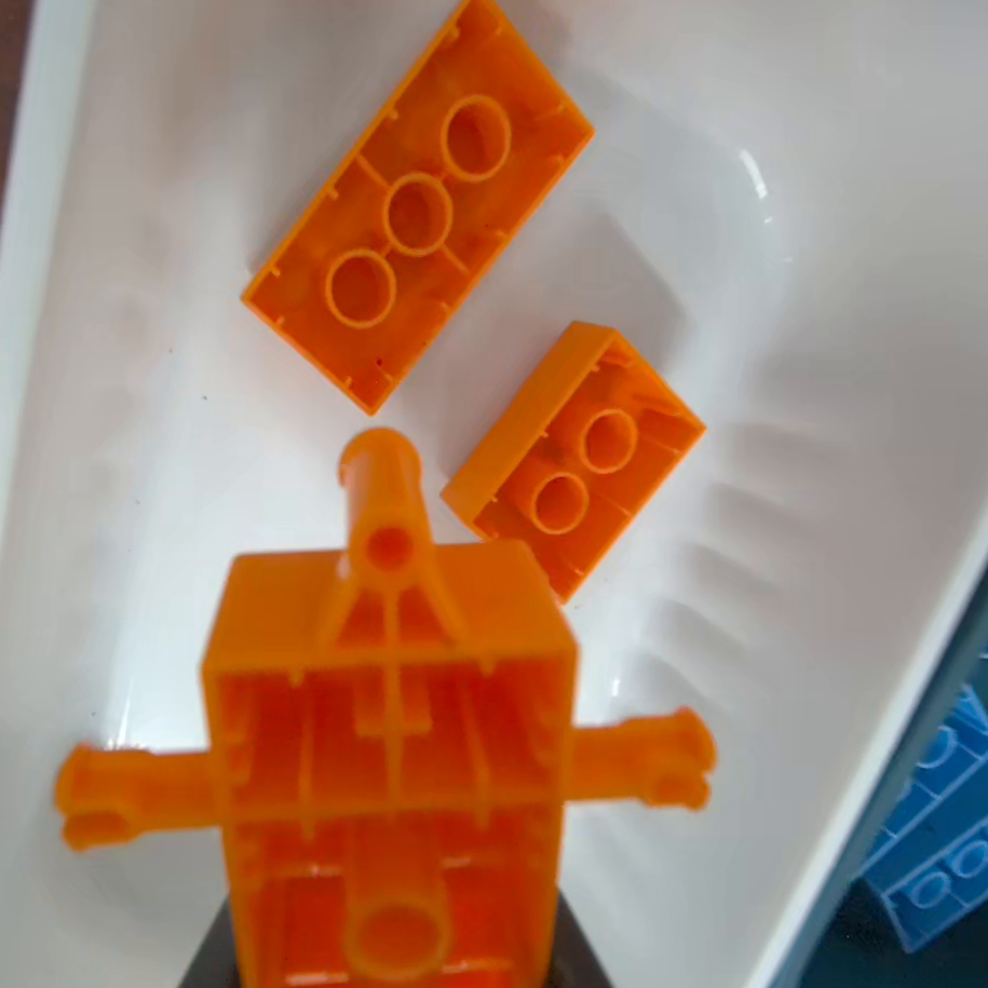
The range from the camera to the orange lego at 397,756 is 6 centimeters.
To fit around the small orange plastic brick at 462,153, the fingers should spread 3 centimeters.
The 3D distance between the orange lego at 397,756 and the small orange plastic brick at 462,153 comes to 11 centimeters.
